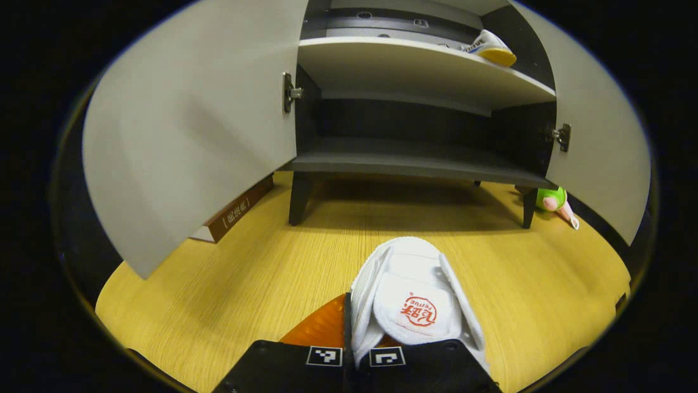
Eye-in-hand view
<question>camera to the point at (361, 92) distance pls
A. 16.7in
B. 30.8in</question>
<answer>A</answer>
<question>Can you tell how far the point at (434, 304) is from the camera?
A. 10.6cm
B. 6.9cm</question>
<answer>A</answer>
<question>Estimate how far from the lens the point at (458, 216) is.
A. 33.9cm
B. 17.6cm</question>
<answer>A</answer>
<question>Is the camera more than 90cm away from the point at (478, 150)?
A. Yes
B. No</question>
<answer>B</answer>
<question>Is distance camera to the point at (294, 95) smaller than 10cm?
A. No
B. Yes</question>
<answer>A</answer>
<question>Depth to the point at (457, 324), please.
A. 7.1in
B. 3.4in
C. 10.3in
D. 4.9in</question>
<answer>B</answer>
